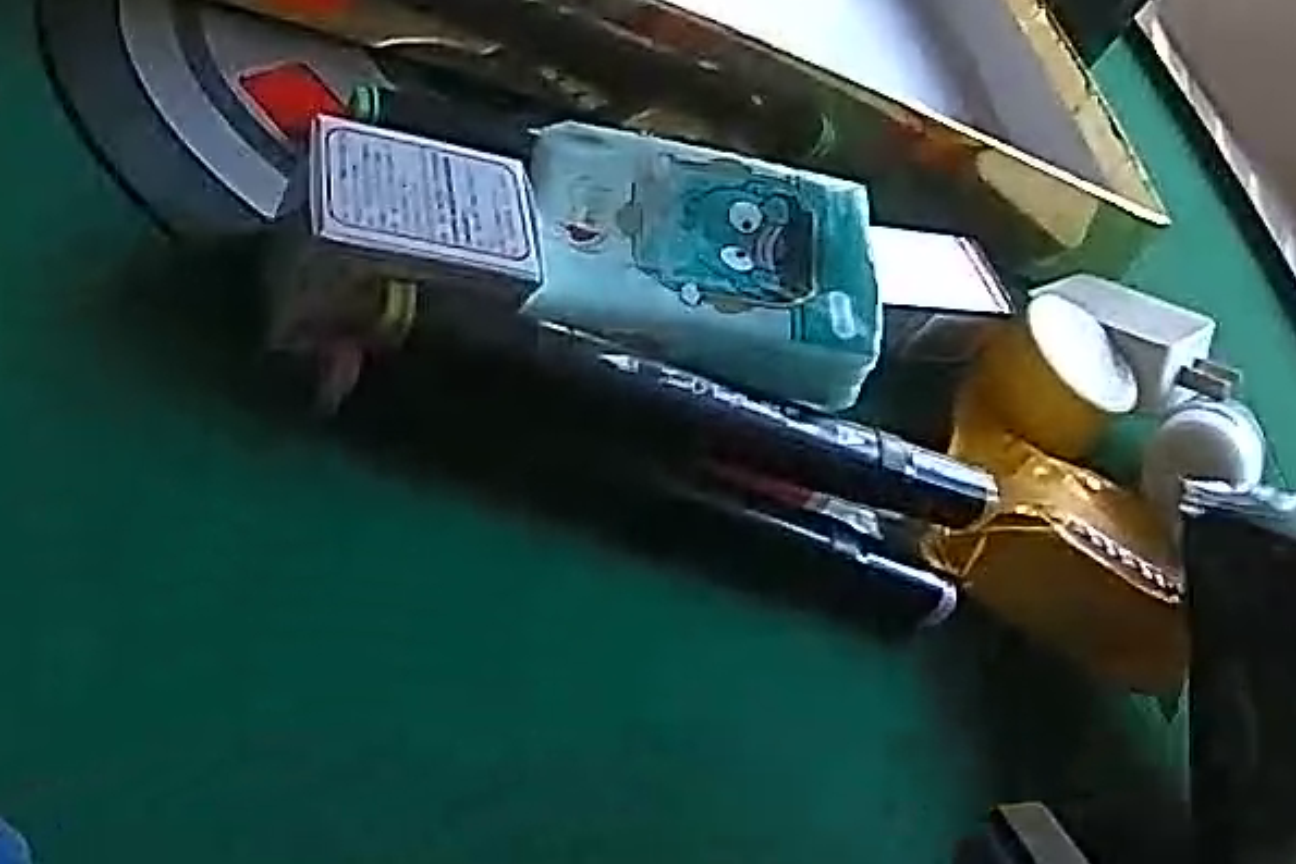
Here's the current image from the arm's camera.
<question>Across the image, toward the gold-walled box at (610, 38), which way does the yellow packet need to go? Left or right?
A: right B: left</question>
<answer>B</answer>
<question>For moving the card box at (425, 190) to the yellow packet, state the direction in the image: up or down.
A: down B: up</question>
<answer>A</answer>
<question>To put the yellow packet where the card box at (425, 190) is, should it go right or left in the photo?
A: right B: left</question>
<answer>B</answer>
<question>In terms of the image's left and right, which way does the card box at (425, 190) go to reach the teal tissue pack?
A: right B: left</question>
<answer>A</answer>
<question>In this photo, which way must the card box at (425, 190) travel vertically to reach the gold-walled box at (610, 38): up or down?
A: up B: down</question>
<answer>A</answer>
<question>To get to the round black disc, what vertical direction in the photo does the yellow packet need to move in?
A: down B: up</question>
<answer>B</answer>
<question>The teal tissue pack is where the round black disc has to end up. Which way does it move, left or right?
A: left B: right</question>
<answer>B</answer>
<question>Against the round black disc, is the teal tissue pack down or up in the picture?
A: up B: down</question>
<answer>B</answer>
